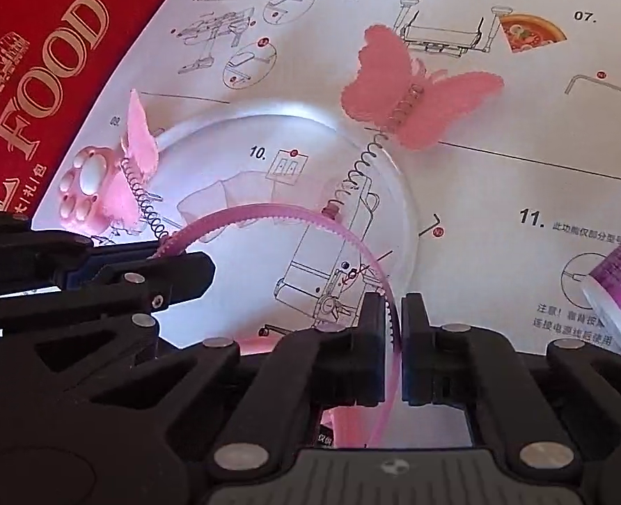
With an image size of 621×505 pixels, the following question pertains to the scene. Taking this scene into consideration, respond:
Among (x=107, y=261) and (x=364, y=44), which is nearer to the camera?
(x=107, y=261)

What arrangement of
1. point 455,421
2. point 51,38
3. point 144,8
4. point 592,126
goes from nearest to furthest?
point 455,421
point 592,126
point 51,38
point 144,8

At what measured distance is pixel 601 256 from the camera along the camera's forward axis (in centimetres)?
16.6

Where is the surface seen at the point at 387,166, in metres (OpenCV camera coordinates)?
(0.033, -0.037, 0.218)

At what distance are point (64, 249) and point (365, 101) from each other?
147 millimetres

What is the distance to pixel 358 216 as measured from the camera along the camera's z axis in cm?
21.5

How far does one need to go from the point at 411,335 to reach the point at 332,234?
115mm

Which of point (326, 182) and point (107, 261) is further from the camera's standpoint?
point (326, 182)

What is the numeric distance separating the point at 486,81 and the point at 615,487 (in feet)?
0.62

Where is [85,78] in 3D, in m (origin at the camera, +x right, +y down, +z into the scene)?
(-0.163, -0.116, 0.331)

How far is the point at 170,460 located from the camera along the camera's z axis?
0.198 ft

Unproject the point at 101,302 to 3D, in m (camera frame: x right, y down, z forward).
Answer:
(-0.060, 0.016, 0.142)

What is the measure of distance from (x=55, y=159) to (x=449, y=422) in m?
0.30

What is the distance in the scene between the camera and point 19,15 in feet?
0.89

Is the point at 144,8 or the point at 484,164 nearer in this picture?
the point at 484,164

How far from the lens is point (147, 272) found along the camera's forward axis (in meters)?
0.17

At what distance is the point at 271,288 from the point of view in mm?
220

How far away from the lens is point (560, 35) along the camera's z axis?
8.09 inches

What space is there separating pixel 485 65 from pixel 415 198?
73mm

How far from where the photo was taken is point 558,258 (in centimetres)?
17.3

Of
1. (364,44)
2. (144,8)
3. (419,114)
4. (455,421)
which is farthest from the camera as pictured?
(144,8)

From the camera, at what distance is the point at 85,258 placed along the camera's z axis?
0.17m

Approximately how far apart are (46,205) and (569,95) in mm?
319
